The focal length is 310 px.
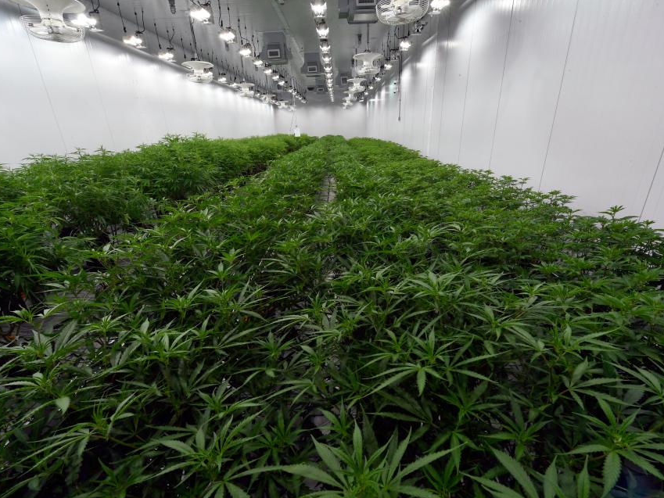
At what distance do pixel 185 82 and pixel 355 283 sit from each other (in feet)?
50.5

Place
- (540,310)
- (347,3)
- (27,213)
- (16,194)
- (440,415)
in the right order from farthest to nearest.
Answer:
(347,3) > (16,194) > (27,213) > (540,310) > (440,415)

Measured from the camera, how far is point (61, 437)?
81 cm

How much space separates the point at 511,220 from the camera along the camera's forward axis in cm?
232

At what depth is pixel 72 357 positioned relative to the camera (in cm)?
148

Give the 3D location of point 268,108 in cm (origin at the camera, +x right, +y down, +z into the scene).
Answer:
(-527, -1184, 2647)

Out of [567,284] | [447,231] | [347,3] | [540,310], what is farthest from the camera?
[347,3]

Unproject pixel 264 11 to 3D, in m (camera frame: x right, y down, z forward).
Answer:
(-1.82, -6.51, 8.63)

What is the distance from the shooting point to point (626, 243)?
76.8 inches

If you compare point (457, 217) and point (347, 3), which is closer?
point (457, 217)

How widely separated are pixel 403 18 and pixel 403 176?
1.93 metres

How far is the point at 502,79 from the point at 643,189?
3457 mm

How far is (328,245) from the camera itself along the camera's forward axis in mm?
2037

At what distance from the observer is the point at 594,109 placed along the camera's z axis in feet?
10.6

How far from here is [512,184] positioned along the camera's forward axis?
14.0 feet

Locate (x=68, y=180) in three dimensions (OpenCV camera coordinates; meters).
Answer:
(-2.85, -0.74, 3.48)

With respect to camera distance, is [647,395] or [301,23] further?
[301,23]

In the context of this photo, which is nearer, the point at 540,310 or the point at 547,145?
the point at 540,310

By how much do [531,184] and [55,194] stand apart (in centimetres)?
572

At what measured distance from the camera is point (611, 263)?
5.37 ft

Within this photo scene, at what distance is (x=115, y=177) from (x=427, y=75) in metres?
9.26

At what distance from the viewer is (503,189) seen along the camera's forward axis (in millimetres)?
3507

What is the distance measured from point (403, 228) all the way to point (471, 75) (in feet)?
20.0
